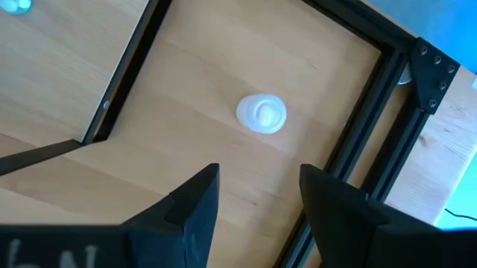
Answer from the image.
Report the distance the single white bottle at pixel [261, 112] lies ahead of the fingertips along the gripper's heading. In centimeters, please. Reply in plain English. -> Along the gripper's pointing direction, the single white bottle at pixel [261, 112] lies ahead of the fingertips by 9.2 centimetres.
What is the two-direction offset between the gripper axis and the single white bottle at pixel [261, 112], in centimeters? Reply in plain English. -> Aligning the claw with the single white bottle at pixel [261, 112] in the gripper's frame takes 0.8 centimetres right and 0.2 centimetres up.
